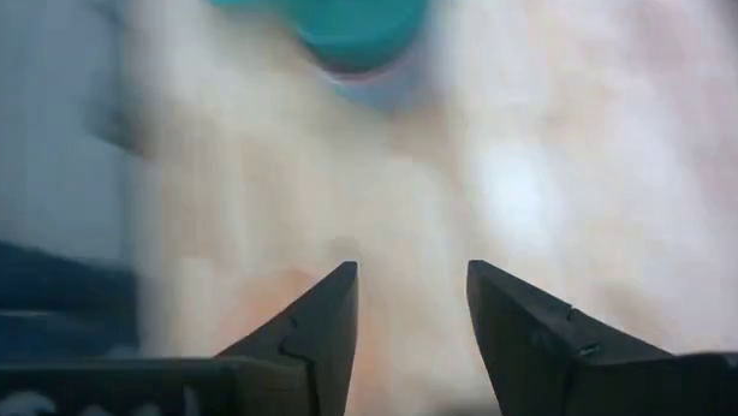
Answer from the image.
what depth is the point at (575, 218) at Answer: 40.5 centimetres
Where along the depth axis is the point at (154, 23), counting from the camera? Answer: 56.9 centimetres
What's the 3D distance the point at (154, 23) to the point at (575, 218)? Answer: 62.2 centimetres
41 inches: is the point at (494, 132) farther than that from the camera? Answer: no
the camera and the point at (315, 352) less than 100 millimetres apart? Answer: yes
